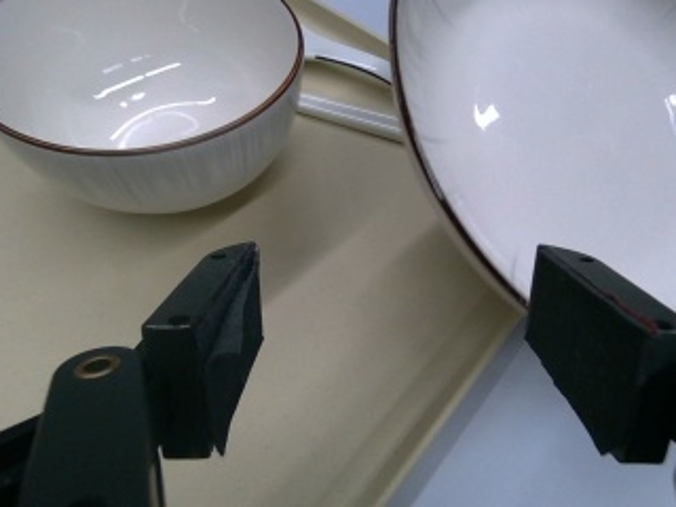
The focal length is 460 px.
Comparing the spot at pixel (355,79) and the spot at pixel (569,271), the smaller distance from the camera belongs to the spot at pixel (569,271).
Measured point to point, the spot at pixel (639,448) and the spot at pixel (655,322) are two centimetres apart.
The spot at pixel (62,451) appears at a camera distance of five centimetres.
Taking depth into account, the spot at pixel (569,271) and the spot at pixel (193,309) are seven centimetres apart.
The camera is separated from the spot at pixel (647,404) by seven centimetres.
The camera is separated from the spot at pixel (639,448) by seven centimetres.
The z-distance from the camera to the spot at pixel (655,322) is seven centimetres.
